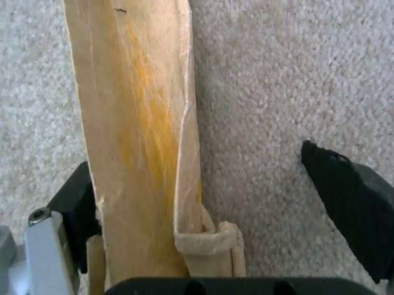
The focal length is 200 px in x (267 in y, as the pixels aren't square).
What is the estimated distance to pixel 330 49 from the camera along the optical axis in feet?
0.370

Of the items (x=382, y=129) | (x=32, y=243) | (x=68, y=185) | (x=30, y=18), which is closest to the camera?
(x=32, y=243)

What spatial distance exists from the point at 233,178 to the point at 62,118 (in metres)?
0.122

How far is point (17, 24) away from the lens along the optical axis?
0.157 m

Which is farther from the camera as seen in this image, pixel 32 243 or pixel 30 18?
pixel 30 18

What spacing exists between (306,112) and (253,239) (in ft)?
0.201

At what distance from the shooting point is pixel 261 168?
0.372ft

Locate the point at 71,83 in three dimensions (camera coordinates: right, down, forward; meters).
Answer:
(-0.091, -0.035, 0.143)

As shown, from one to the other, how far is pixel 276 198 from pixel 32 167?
16.3 centimetres

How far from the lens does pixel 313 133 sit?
0.361 ft

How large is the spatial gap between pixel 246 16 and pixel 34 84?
0.155 m

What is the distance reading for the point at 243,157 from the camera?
116 millimetres

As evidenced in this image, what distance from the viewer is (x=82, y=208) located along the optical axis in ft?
0.250

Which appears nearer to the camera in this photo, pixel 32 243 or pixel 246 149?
pixel 32 243

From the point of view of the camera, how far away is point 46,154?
0.139 metres

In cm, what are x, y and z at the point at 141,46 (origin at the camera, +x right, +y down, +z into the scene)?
(-3.4, -4.6, 12.1)

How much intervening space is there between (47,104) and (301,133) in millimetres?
170

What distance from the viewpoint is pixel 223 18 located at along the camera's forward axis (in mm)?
127

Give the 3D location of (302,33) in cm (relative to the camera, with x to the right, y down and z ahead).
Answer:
(6.2, -5.0, 11.7)

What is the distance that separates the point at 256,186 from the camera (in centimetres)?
11.3

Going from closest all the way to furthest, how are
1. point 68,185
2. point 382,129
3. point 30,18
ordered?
point 68,185
point 382,129
point 30,18

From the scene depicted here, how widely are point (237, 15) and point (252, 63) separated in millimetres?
26

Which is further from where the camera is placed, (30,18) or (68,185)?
(30,18)
